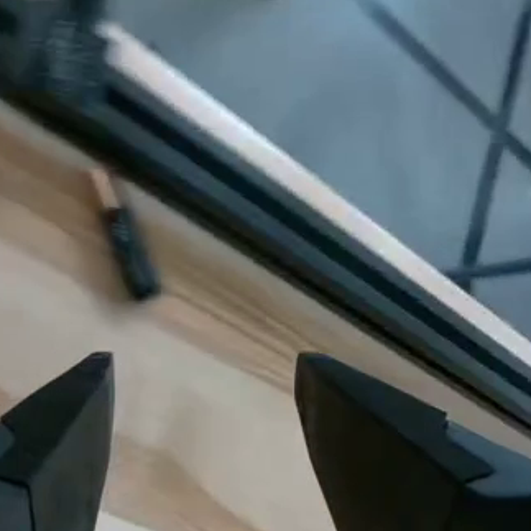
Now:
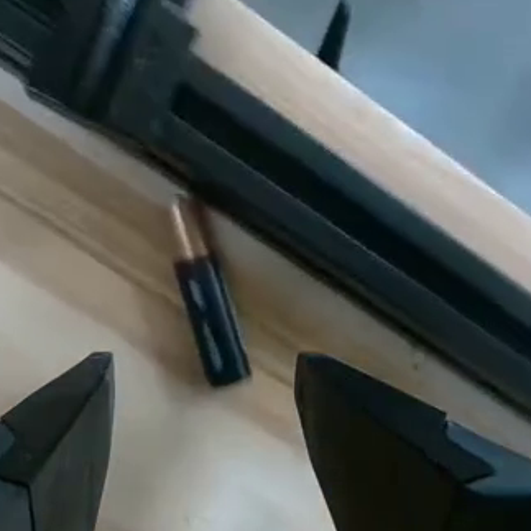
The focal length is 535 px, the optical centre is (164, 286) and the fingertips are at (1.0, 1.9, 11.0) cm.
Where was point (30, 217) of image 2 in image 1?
out of view
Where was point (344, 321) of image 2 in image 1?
[229, 257]
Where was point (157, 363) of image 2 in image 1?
[90, 291]
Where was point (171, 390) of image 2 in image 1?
[101, 309]
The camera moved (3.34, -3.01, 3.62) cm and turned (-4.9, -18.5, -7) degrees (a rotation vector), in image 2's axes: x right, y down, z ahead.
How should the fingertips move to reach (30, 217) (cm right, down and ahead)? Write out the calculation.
In image 1: out of view, so can't triangulate
Depth ≈ 12.2 cm
Right of the camera = (x - centre x) × depth / focal length = (30 - 164) × 12.2 / 535 = -3.1 cm
Down from the camera = (y - centre y) × depth / focal length = (217 - 286) × 12.2 / 535 = -1.6 cm
Offset = (right, down, depth) - fingertips = (-3.1, -1.6, 12.2) - (1.0, 1.9, 11.0) = (-4.1, -3.5, 1.2) cm
If I closed now, would that point be between the fingertips? no
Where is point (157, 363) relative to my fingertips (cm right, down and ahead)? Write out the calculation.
In image 1: (90, 291)
Lens distortion: small
Corrected for the turn = (90, 291) rotated by (4.9, 18.5, 7) degrees = (267, 246)
Parallax in y = 246 - 363 = -117 px
Pixels from centre = 246 - 286 = -40 px
Depth = (focal length × move down - pixels from centre × move ahead) / parallax = (535 × (-3.01) - (-40) × 3.62) / (-117) = (-1610.35 - (-144.8)) / (-117) = -1465.55 / (-117) = 12.5 cm
Right of the camera = (x - centre x) × depth / focal length = (157 - 164) × 12.5 / 535 = -0.2 cm
Down from the camera = (y - centre y) × depth / focal length = (363 - 286) × 12.5 / 535 = 1.8 cm
Offset = (right, down, depth) - fingertips = (-0.2, 1.8, 12.5) - (1.0, 1.9, 11.0) = (-1.2, -0.1, 1.5) cm
If I closed now, would that point be between the fingertips? maybe
